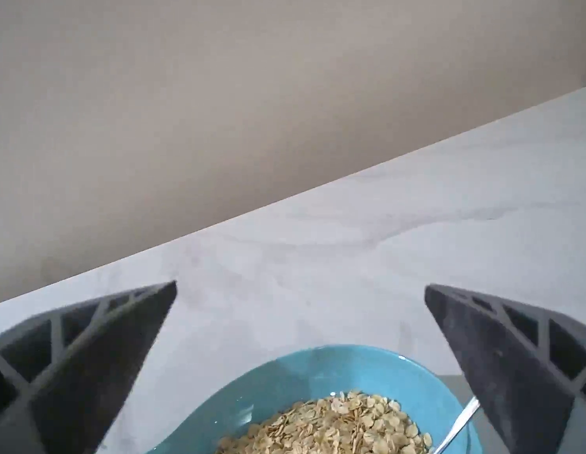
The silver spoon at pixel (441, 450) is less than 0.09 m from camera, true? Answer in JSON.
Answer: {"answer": false}
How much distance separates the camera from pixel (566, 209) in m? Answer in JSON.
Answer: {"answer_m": 0.389}
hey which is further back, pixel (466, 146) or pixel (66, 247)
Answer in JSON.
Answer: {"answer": "pixel (66, 247)"}
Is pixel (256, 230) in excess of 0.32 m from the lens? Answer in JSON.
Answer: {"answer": true}
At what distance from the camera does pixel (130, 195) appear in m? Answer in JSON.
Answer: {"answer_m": 0.982}
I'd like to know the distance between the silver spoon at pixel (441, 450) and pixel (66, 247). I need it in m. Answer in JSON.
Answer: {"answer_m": 1.118}
